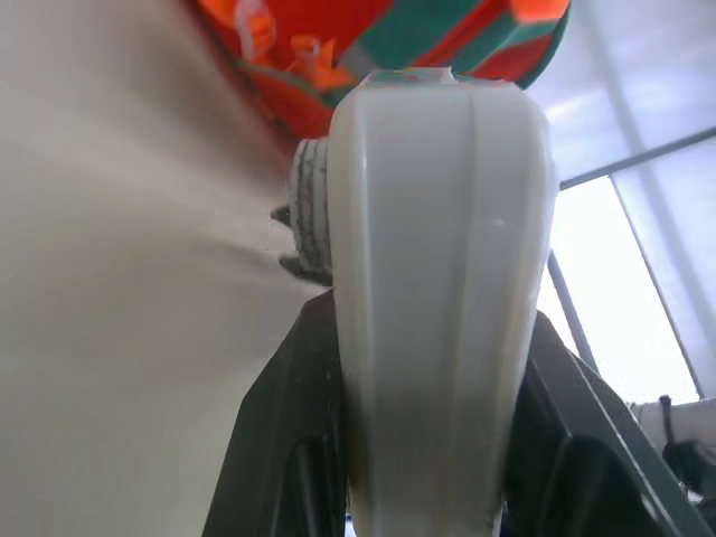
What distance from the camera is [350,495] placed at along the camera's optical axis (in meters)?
0.07

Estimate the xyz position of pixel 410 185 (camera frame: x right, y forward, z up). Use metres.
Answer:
(0.007, 0.056, 0.011)

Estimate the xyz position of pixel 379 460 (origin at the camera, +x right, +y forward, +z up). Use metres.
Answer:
(0.003, 0.064, -0.028)

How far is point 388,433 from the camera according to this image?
6.2 centimetres

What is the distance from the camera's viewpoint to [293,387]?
0.198 feet

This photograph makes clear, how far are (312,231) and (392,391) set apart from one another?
0.03m

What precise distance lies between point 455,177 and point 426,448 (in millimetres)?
38

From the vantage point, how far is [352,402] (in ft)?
0.20

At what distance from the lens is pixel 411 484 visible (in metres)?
0.07

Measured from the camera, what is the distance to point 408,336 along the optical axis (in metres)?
0.06

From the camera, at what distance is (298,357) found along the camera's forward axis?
66 millimetres

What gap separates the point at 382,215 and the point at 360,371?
21 mm

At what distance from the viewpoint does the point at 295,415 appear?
5.7cm

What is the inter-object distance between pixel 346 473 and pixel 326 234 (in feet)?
0.12

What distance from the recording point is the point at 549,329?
0.07 meters

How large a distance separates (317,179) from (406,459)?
1.68 inches

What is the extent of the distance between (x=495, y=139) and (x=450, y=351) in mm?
28

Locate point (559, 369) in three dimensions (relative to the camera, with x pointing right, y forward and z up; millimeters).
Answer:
(28, 62, -14)
